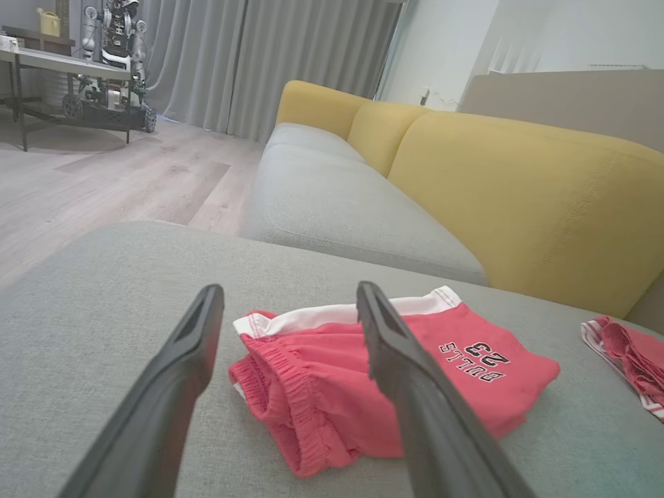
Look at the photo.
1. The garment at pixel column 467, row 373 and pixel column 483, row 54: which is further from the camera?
pixel column 483, row 54
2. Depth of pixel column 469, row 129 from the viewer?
119.4 centimeters
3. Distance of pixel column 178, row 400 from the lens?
6.5 centimeters
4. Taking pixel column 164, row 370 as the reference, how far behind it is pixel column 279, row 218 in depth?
67.1 centimeters
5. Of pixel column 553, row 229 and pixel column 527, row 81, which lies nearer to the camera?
pixel column 553, row 229
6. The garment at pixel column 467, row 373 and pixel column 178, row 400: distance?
31.6 centimeters
